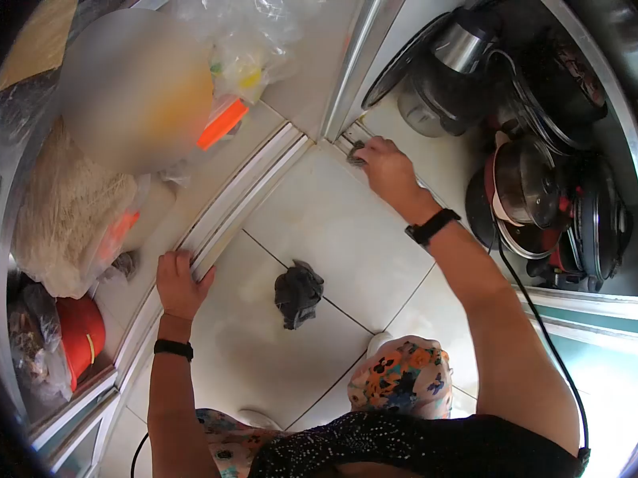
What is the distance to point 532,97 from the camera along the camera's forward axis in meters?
0.270

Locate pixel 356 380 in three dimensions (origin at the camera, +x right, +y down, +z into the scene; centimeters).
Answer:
(4.7, 19.2, 29.1)

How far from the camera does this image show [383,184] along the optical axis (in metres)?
0.358

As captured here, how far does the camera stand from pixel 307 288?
1.778 feet

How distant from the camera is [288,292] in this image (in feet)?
1.789

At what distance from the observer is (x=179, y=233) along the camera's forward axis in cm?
40.5

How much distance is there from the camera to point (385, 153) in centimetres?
36.4

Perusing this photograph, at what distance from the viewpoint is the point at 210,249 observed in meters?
0.414

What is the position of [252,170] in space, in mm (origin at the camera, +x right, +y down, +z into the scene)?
(-121, -121, 418)

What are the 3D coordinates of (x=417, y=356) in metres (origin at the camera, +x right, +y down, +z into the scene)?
(0.118, 0.147, 0.259)

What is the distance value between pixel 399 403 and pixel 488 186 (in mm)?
377

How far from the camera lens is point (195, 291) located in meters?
0.385

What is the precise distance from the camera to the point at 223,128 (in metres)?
0.289

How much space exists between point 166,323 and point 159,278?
82mm
